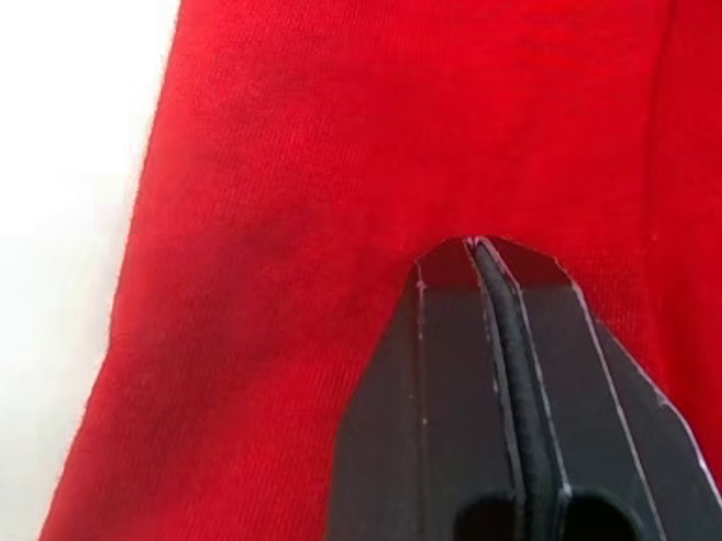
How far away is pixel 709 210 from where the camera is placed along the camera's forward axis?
9.4cm

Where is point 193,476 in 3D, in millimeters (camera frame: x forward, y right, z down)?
(87, -19, 23)

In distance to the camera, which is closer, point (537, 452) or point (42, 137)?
point (537, 452)

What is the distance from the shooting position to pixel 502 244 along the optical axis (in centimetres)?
8.6

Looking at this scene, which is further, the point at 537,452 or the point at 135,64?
the point at 135,64

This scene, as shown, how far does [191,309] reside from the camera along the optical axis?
0.301ft

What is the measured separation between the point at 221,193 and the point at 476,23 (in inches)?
1.68

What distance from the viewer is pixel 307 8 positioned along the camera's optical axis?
3.98 inches

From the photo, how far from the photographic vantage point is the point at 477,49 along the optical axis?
0.330 ft

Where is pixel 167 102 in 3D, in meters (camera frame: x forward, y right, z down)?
(0.104, -0.027, -0.024)

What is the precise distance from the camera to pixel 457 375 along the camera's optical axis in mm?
65

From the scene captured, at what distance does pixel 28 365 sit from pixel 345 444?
0.05m

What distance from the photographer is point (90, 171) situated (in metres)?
0.10

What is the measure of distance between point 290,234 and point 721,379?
0.06 m

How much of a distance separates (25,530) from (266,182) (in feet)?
0.16

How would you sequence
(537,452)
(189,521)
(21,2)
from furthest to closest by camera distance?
(21,2) → (189,521) → (537,452)

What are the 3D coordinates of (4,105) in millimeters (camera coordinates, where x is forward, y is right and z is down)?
(114, -55, -25)

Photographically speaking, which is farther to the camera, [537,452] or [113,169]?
[113,169]

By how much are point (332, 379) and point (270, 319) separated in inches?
0.41

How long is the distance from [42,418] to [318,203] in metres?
0.04

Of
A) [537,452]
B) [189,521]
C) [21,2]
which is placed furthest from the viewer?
[21,2]

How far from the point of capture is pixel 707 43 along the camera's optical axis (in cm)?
9.9

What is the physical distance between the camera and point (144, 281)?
9.5 centimetres
